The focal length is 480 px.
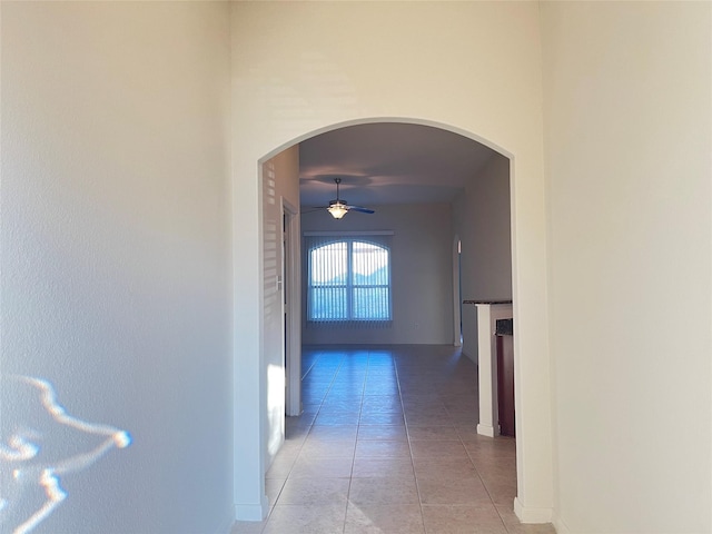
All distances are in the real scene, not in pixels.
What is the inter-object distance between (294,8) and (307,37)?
6.9 inches

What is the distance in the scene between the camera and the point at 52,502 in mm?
1195

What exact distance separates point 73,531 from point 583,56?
245 centimetres

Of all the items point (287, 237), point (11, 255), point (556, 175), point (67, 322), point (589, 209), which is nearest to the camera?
point (11, 255)

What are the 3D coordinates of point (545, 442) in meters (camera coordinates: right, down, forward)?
(1.01, 0.93, 2.57)

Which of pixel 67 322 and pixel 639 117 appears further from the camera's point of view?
pixel 639 117

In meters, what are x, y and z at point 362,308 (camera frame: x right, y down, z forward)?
(0.13, 0.91, 10.49)

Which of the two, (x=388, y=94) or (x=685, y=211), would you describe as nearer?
(x=685, y=211)

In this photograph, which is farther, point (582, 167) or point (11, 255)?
point (582, 167)

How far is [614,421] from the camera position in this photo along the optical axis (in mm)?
1789

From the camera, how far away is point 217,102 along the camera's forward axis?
8.11 feet

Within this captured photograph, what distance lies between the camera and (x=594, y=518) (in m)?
2.01

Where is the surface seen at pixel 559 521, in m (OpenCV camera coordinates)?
(1.02, 1.28, 2.44)

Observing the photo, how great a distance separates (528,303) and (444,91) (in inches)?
48.8

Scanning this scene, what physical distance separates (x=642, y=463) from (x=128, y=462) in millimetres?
1674

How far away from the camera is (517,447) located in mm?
2654

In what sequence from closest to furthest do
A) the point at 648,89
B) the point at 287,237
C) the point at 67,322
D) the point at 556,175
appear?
the point at 67,322, the point at 648,89, the point at 556,175, the point at 287,237

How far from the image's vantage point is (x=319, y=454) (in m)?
3.63

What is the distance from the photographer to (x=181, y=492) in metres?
1.95

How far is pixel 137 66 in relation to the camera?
5.45 ft

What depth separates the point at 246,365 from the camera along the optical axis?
105 inches

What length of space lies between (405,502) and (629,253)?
6.45 feet

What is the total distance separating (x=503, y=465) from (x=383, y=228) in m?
7.36
